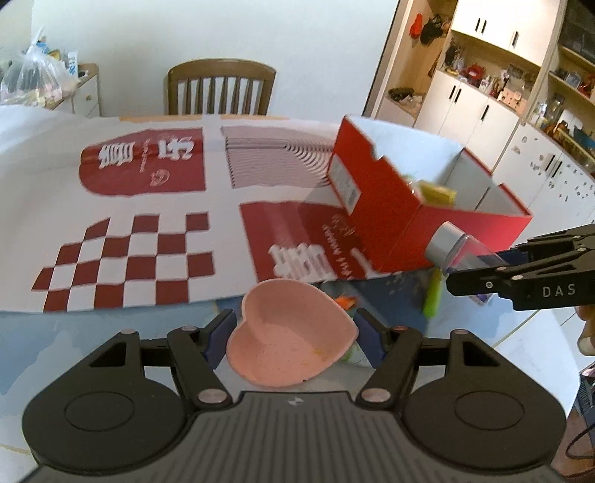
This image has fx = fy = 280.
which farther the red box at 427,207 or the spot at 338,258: The spot at 338,258.
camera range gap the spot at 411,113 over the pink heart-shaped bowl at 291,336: 2297 millimetres.
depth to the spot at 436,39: 2097 millimetres.
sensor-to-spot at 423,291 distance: 317 millimetres.
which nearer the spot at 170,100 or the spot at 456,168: The spot at 456,168.
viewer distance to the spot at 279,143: 467 millimetres.
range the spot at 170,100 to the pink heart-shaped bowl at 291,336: 1124 millimetres.
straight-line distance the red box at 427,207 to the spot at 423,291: 122 millimetres.
